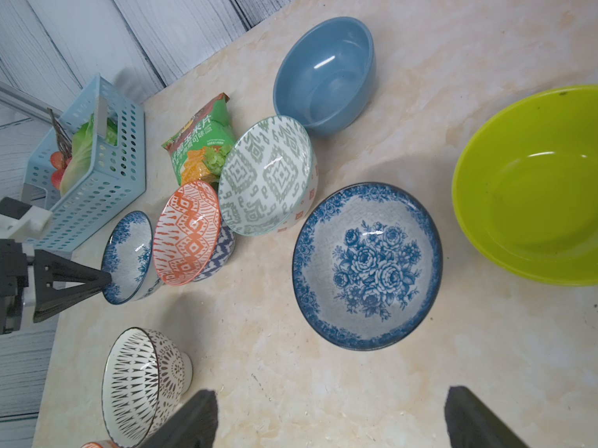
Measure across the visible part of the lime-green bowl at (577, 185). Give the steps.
Real size ≈ 10.7 cm
Edges: (579, 85), (579, 285)
Size in pixels = 285 − 85 = 200 px
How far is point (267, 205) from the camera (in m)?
0.303
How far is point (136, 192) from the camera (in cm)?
45.3
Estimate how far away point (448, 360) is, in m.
0.200
